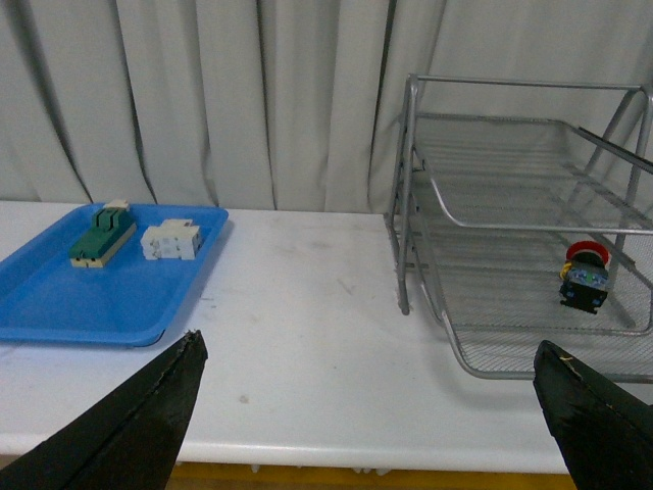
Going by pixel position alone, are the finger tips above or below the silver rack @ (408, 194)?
below
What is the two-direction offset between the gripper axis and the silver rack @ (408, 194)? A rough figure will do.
right by 4in, then down by 5in
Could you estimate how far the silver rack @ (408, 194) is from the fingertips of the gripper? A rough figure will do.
~17in
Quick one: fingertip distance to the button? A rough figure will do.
~15in
